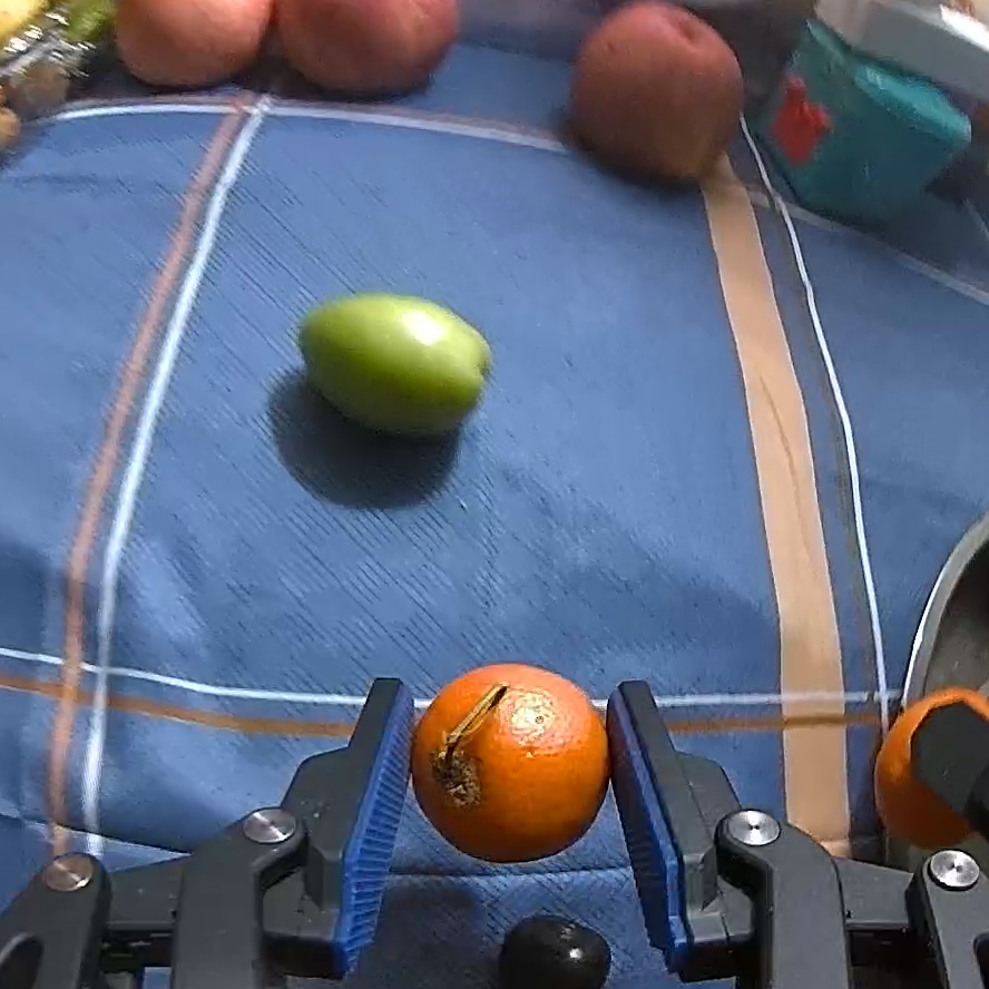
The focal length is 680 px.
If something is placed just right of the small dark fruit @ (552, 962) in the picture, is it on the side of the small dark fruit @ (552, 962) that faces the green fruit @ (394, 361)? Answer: No.
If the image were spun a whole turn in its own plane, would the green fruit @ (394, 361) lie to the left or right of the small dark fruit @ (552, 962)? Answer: Left.
